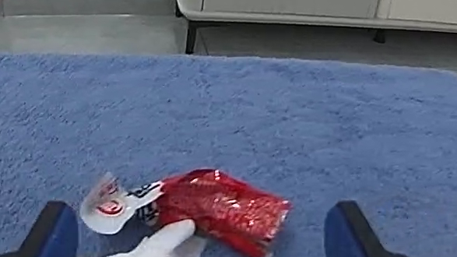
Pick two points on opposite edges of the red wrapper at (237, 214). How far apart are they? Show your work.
Real size ≈ 6.8 cm
Opposite edges: (162, 189), (278, 229)
Size in the image = √((278 − 162)² + (229 − 189)²) = 123 px
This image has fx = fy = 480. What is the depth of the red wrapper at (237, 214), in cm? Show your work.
Depth = focal length × real size / size in the image = 480 × 6.8 / 123 = 26.5 cm
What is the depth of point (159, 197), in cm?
26.1
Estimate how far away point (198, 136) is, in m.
0.345
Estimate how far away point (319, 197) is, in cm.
29.9
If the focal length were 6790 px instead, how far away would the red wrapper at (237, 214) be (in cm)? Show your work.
Depth = focal length × real size / size in the image = 6790 × 6.8 / 123 = 375.4 cm
